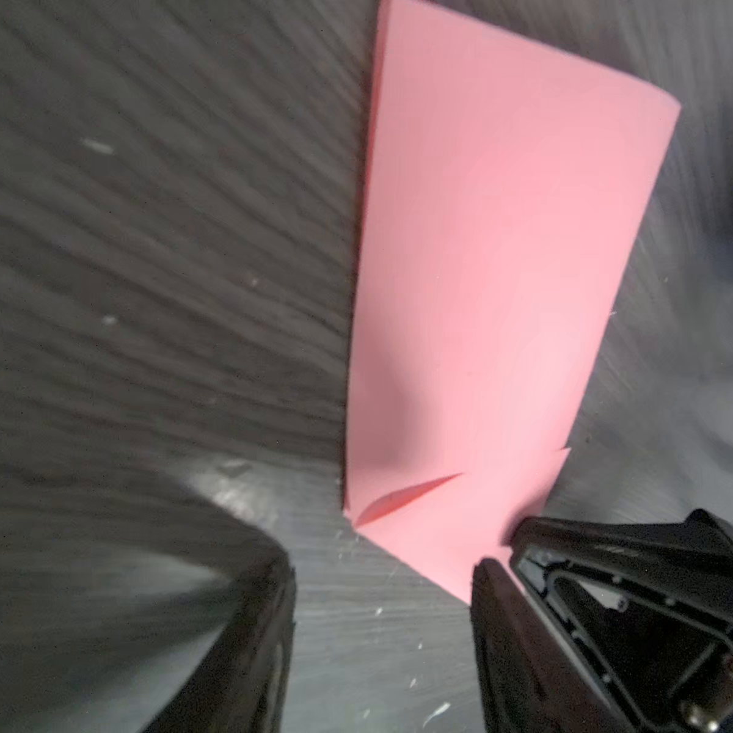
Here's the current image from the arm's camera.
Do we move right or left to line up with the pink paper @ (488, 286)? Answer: right
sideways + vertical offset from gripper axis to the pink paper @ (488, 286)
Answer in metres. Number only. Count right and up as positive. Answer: [0.029, 0.056]
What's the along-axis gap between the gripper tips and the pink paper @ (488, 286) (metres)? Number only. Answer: 0.035
